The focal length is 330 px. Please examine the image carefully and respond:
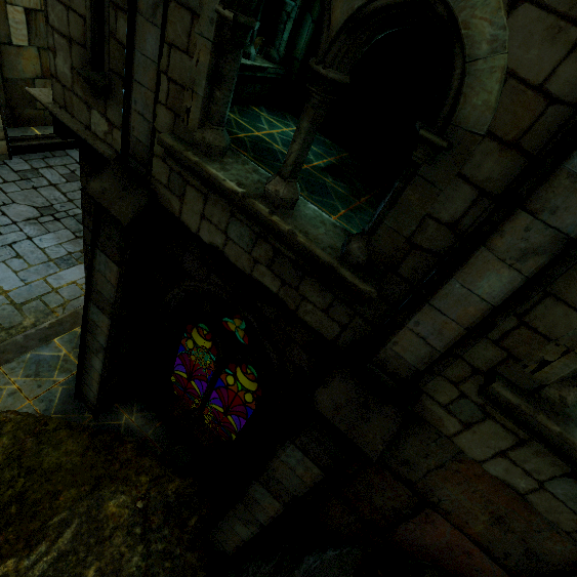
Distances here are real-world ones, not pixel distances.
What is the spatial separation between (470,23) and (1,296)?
34.4 ft

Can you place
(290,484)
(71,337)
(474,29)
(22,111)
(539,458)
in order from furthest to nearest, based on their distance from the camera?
(22,111)
(71,337)
(290,484)
(539,458)
(474,29)

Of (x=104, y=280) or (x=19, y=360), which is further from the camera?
(x=19, y=360)

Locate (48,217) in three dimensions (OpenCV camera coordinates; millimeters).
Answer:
(-7562, -2256, 10416)

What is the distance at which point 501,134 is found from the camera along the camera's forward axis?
197cm

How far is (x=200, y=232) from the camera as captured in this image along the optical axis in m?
3.87

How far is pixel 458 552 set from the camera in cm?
363

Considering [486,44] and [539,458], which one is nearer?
[486,44]

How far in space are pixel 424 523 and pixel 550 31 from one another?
4471 mm

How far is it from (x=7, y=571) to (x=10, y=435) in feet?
7.06

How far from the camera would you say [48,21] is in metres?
3.92

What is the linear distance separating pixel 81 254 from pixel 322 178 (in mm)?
7795

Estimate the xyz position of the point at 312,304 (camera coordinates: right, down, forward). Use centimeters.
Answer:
(25, 16, 343)

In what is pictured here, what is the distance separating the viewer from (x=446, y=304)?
2.49 metres

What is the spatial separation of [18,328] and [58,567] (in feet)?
16.9

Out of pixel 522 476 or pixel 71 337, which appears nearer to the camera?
pixel 522 476

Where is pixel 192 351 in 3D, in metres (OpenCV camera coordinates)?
(-2.56, 1.64, 8.84)

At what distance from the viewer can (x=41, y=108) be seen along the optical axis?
12.2m

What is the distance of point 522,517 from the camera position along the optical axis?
10.4 ft

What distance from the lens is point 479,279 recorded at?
228 cm

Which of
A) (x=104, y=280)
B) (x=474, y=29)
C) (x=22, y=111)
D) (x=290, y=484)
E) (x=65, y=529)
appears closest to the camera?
(x=474, y=29)

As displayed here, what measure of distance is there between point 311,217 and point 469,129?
61.0 inches

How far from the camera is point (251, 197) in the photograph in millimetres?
3089
